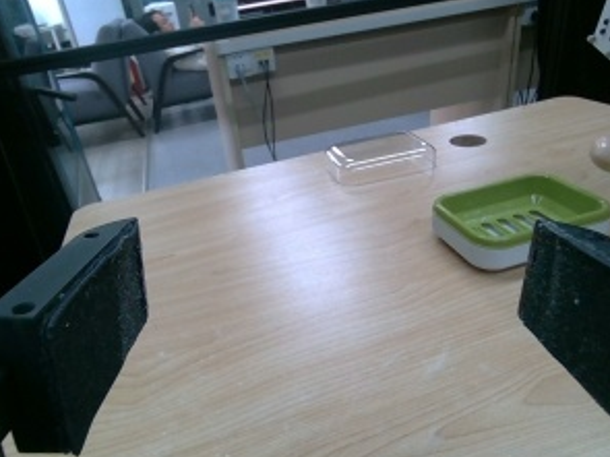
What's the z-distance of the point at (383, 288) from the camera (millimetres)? The point at (383, 288) sits about 380 mm away.
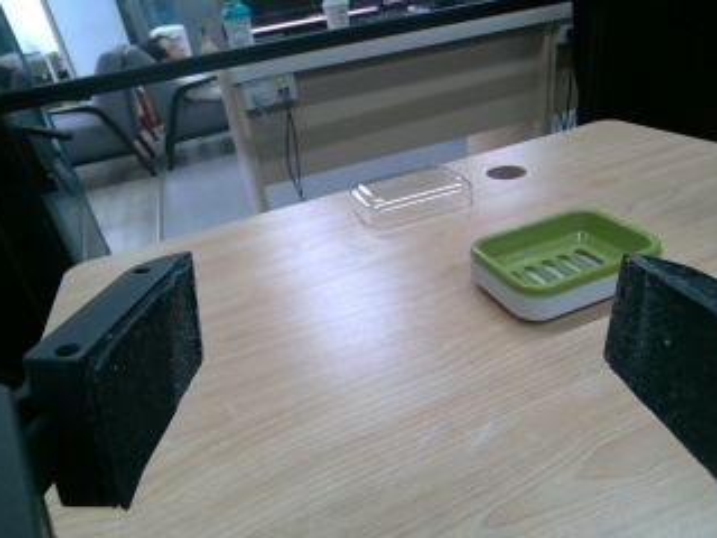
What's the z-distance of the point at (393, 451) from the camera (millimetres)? The point at (393, 451) sits about 287 mm away.
